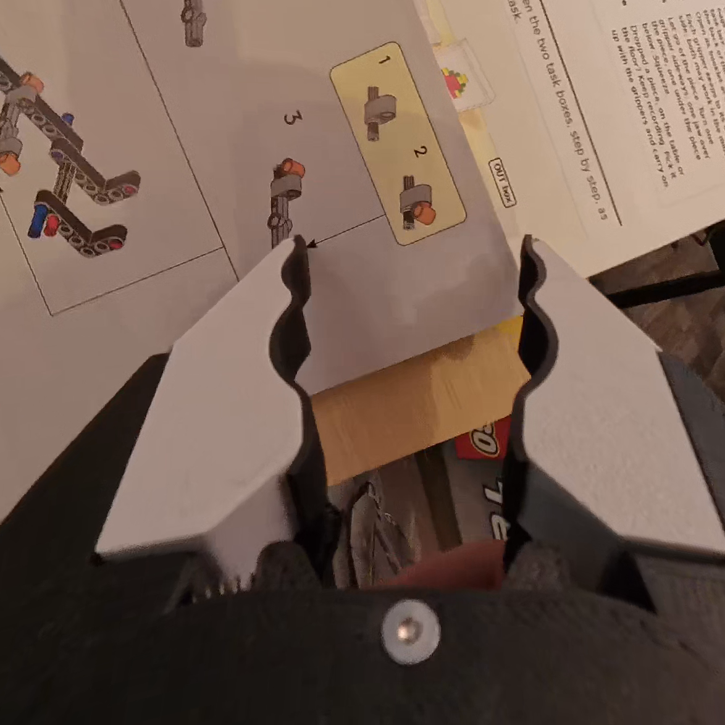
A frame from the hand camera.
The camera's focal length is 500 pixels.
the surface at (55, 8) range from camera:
15 centimeters
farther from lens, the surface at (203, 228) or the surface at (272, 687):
the surface at (203, 228)
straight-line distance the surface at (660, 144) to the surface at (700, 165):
2 centimeters
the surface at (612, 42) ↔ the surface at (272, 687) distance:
19 centimeters
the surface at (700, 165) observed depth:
15 centimeters
